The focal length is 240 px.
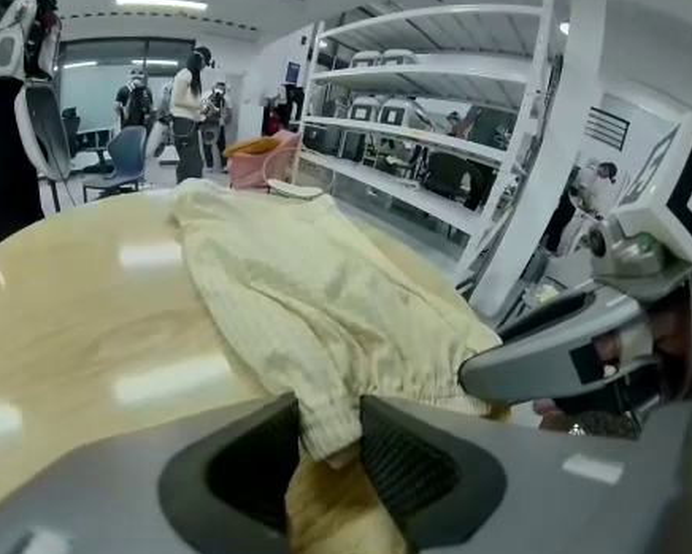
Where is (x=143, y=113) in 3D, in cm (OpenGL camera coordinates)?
(-200.7, 168.1, -163.3)

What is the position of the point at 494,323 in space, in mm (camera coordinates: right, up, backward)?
(1127, -345, -1661)

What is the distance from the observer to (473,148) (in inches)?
45.16

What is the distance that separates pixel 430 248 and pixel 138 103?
3177 mm

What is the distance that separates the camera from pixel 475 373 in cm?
11.0

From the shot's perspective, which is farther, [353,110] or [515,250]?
[353,110]

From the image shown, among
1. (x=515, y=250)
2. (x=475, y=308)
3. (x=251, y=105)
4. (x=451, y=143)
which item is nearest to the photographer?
(x=451, y=143)

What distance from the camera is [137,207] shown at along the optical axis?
282 millimetres

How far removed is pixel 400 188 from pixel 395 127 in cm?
42.4

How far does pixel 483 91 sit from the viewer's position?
1.237 m

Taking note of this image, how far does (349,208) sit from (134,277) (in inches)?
96.72

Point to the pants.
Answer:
(322,426)

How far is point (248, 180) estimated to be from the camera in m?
2.217

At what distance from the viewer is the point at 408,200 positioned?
154.0cm

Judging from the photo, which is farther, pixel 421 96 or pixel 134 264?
pixel 421 96

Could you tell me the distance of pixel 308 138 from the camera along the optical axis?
5.006 m

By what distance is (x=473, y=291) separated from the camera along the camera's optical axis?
1.767 m

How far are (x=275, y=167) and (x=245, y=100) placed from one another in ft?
10.748
